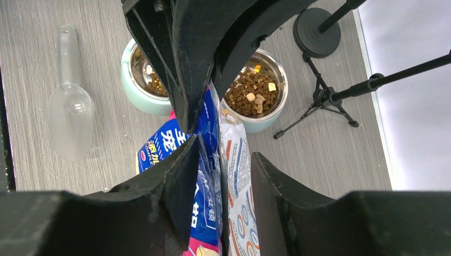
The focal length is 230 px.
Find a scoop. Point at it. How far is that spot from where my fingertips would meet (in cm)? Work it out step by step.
Where the fingertips would meet: at (222, 154), depth ~ 14.9 cm
Scoop: at (71, 104), depth ~ 37.4 cm
Forward = object depth - fingertip depth = 37.4 - 14.9 = 22.5 cm
Right of the fingertips ~ -25.3 cm
Down from the fingertips ~ -5.7 cm
Straight-line distance = sqrt(forward**2 + right**2 + down**2) = sqrt(22.5**2 + (-25.3)**2 + (-5.7)**2) = 34.3 cm
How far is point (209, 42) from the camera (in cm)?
8.7
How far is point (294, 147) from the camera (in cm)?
47.0
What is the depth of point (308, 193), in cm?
7.7
